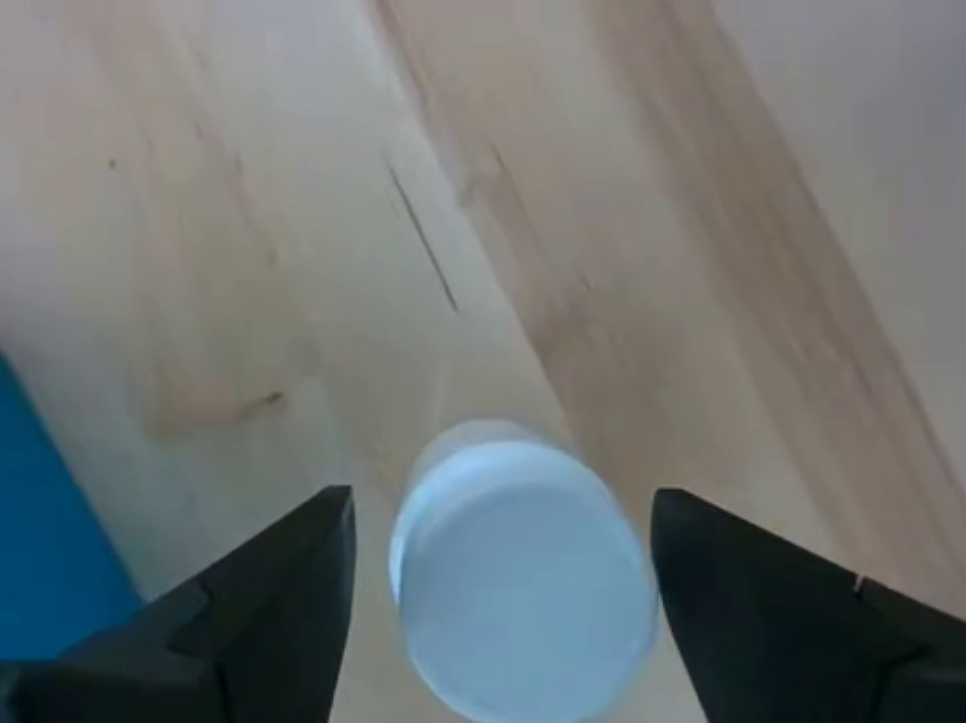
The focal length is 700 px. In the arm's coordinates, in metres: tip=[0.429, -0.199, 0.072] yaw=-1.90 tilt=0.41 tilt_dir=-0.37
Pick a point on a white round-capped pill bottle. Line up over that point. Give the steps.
White round-capped pill bottle: pixel (518, 574)
Where the gripper would land: (508, 518)
Error right in the image ≈ 0.000 m
Error up in the image ≈ -0.005 m
Image right, in the arm's axes = (cos(yaw), sin(yaw)) = (cos(-1.90), sin(-1.90)) = (-0.323, -0.946)
Image up, in the arm's axes = (-sin(yaw), cos(yaw)) = (0.946, -0.323)
Move = error right × image right + error up × image up = 0.000 × (-0.323, -0.946) + (-0.005) × (0.946, -0.323) = (-0.005, 0.002) m
Target = tip + move = (0.429, -0.199) + (-0.005, 0.002) = (0.424, -0.197) m
Length of the move = √((-0.005)² + 0.002²) = 0.005 m
Already lined up (within 0.02 m)? 0.005 < 0.02, so yes
